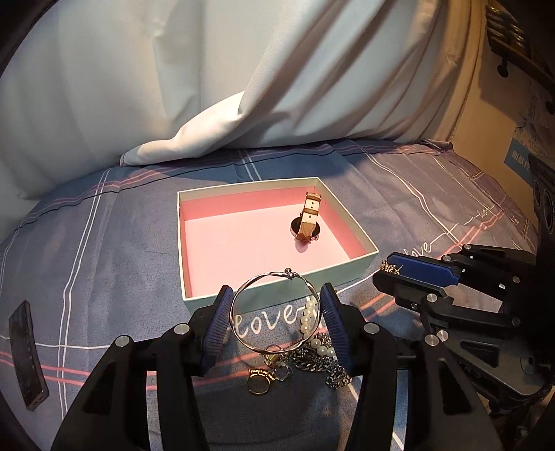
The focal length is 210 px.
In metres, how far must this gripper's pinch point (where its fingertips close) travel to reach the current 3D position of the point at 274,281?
0.045

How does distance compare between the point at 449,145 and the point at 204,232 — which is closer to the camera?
the point at 204,232

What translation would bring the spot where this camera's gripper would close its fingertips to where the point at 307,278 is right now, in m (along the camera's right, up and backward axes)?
(0.027, -0.006, -0.061)

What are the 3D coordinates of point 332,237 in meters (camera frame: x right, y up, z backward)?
(0.076, -0.004, -0.292)

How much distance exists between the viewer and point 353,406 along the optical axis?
136 mm

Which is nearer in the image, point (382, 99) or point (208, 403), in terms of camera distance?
point (208, 403)

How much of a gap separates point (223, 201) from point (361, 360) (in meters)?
0.256

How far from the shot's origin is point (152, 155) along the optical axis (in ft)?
1.066

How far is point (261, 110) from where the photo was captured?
0.297 m

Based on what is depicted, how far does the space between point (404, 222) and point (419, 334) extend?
0.201m

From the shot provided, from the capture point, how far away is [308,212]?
0.244 metres

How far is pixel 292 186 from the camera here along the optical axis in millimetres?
303

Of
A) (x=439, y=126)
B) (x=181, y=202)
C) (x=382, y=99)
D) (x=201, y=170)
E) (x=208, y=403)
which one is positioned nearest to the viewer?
(x=208, y=403)

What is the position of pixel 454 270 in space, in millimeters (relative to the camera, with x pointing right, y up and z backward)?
(124, -25, -111)

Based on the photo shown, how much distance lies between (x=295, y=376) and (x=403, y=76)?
59.4cm

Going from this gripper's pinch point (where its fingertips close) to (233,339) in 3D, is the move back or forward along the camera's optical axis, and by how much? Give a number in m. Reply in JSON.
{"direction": "forward", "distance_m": 0.048}

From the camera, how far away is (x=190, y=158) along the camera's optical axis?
0.349 m

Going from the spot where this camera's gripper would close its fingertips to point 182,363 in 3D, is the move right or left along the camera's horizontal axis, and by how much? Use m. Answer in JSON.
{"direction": "left", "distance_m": 0.033}

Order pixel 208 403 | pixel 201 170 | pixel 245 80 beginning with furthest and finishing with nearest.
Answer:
pixel 201 170 → pixel 245 80 → pixel 208 403

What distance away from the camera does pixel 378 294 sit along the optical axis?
22.7 cm

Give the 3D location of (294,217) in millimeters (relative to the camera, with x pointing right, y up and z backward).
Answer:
(25, 25, -310)

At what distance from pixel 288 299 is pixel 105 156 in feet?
1.520

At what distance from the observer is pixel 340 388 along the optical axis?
0.501 feet

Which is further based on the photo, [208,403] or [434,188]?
[434,188]

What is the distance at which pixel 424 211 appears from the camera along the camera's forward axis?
348 mm

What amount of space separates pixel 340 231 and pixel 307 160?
0.201m

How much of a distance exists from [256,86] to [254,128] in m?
0.138
